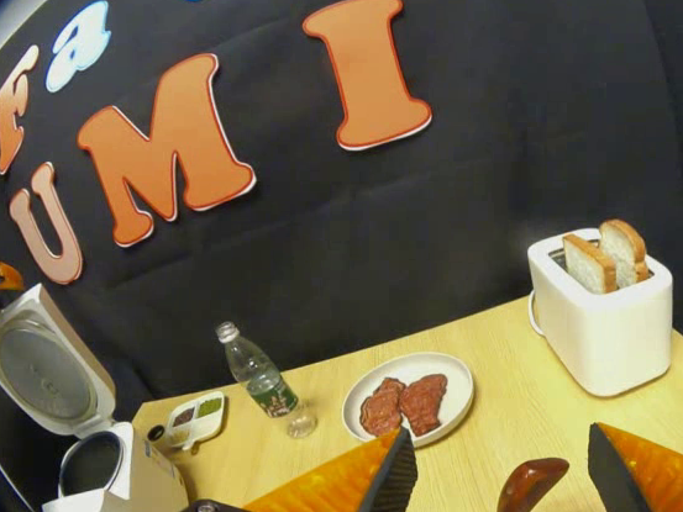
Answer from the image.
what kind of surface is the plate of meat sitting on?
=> a light wooden table
Tell me how far into the scene the toaster at 602,312 sits, measured from the camera. In centimetres, please. Answer in JSON.
=> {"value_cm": 32.2}
Estimate the distance that separates the toaster at 602,312 and the spot at pixel 647,174. In centimetres, please. Answer in JSON.
=> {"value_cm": 49.0}
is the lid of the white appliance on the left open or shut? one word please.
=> open
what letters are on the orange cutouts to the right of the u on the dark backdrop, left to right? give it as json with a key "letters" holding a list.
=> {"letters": ["M", "I"]}
